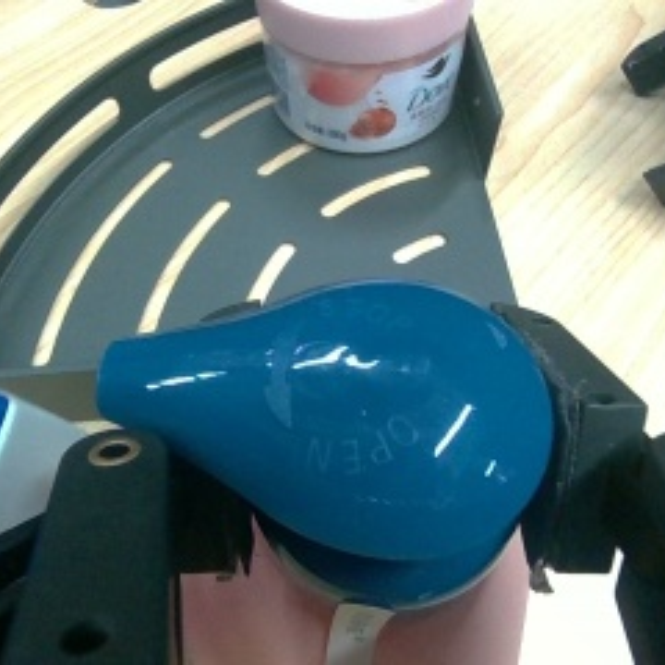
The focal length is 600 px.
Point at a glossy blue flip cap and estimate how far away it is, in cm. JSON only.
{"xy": [356, 417], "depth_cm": 7.3}
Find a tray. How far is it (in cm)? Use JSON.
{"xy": [148, 220], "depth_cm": 27.4}
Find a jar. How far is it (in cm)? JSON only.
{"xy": [369, 70], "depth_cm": 24.4}
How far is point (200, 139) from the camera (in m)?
0.298
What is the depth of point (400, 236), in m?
0.262
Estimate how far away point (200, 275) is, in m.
0.258
